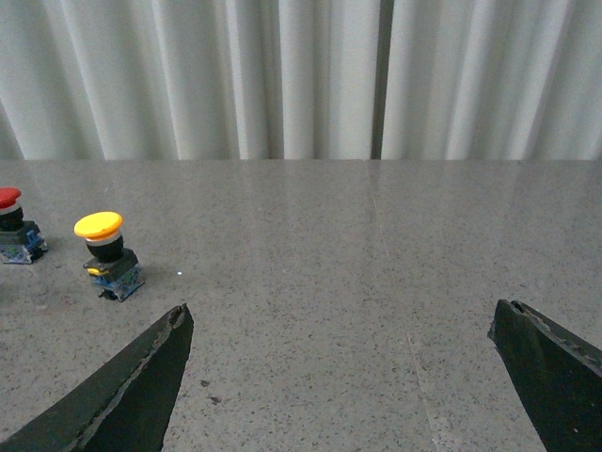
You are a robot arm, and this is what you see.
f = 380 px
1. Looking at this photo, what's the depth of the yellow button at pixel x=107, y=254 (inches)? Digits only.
12.8
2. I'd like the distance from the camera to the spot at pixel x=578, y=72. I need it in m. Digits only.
0.617
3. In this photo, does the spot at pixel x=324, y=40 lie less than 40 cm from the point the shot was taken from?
Nope.
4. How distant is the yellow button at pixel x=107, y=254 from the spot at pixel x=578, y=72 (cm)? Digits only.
74.9
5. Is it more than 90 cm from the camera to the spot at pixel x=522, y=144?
Nope.
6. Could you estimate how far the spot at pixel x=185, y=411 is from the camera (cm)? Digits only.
25.2
